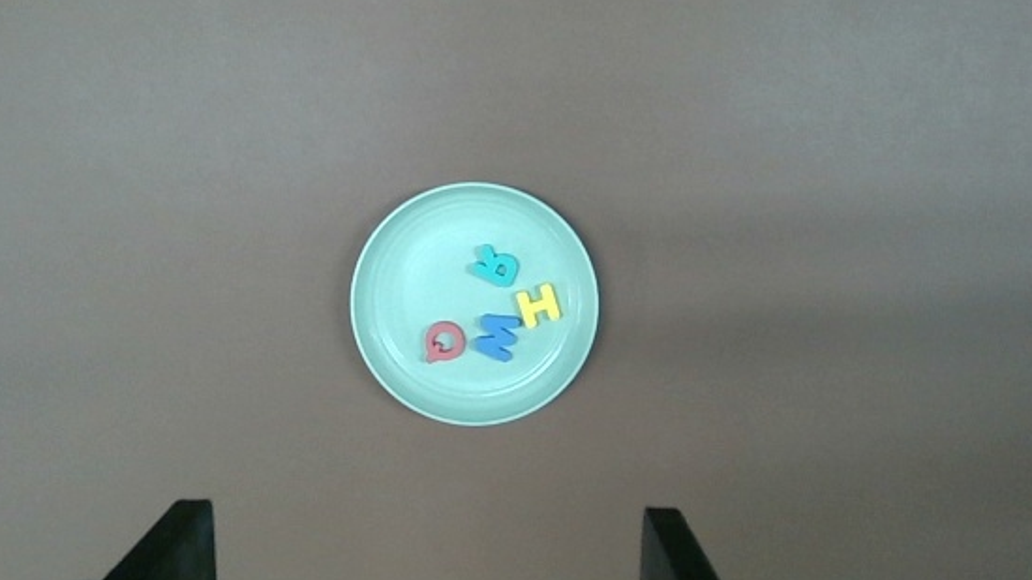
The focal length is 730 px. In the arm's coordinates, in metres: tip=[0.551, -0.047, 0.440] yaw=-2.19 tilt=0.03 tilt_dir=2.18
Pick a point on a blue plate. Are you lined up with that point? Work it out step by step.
Blue plate: pixel (451, 269)
Where the gripper would land: (469, 281)
Offset right in the picture: about -0.015 m
Offset up in the picture: about 0.010 m
Picture right, in the arm's axes = (cos(yaw), sin(yaw)) = (cos(-2.19), sin(-2.19)) = (-0.580, -0.814)
Picture up, in the arm's axes = (-sin(yaw), cos(yaw)) = (0.814, -0.580)
Move = offset right * picture right + offset up * picture up = -0.015 * (-0.580, -0.814) + 0.010 * (0.814, -0.580) = (0.017, 0.006) m
Goal = tip + move = (0.551, -0.047) + (0.017, 0.006) = (0.568, -0.041) m
Distance to move = sqrt(0.017^2 + 0.006^2) = 0.018 m
Lined up (within 0.02 m)? 0.018 < 0.02, so yes
